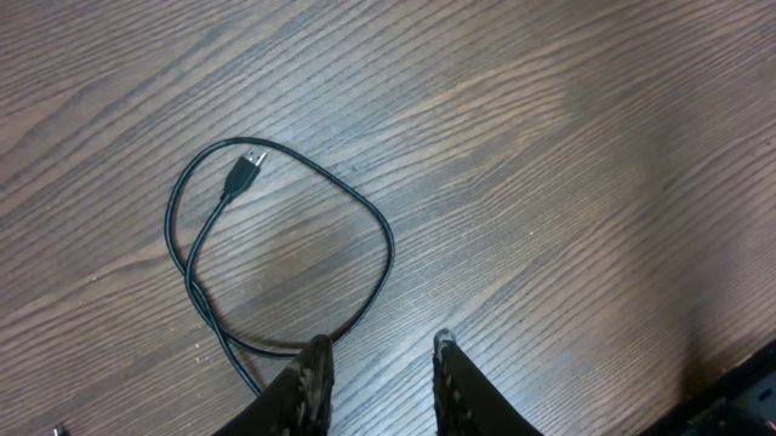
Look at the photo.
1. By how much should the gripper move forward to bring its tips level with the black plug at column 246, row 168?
8.3 inches
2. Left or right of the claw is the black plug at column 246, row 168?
Left
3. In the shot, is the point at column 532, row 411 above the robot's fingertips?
No
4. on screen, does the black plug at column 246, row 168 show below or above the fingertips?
Above
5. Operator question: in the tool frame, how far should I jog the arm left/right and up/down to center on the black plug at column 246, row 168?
4.2 inches to the left, then 0.9 inches down
